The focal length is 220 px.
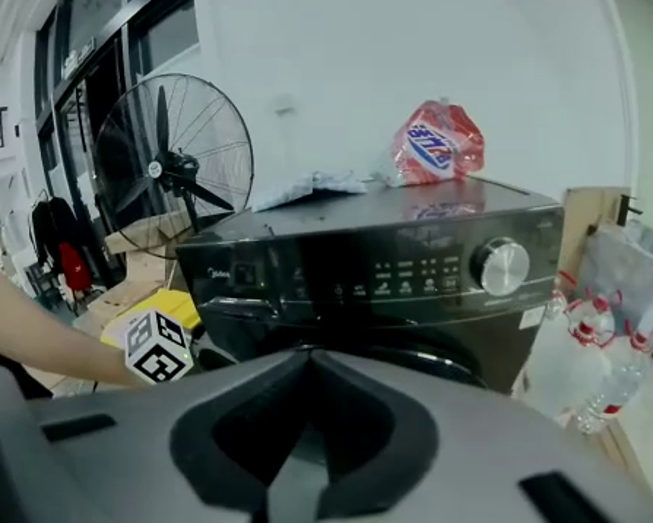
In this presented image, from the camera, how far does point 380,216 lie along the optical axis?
27.5 cm

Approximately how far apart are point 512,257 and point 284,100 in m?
1.032

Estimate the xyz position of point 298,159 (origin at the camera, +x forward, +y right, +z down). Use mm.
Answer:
(948, -124, -469)

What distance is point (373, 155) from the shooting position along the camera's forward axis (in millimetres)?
892

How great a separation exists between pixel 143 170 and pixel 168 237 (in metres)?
0.762

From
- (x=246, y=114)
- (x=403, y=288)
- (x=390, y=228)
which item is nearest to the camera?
(x=390, y=228)

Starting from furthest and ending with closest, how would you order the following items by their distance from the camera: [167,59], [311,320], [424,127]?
[167,59], [424,127], [311,320]

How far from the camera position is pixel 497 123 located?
736 mm

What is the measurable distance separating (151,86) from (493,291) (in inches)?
87.96

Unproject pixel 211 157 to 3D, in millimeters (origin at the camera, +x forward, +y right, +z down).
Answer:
(879, -537, -487)

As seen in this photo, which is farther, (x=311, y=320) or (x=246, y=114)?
(x=246, y=114)

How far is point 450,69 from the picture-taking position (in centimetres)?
67.2

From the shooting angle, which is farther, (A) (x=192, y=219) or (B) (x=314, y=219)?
(A) (x=192, y=219)

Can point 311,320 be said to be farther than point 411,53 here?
No

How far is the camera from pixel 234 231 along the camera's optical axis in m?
0.347

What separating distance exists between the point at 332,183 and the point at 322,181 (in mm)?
25

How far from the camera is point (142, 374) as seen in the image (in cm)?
22.1

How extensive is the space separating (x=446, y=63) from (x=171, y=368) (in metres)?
1.275

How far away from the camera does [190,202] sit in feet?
2.847

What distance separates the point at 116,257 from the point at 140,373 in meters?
2.688

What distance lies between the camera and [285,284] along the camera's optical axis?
0.298 m

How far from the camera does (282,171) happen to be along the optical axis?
38.77 inches

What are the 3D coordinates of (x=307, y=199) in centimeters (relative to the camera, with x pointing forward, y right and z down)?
(50.2, -4.4, -14.6)
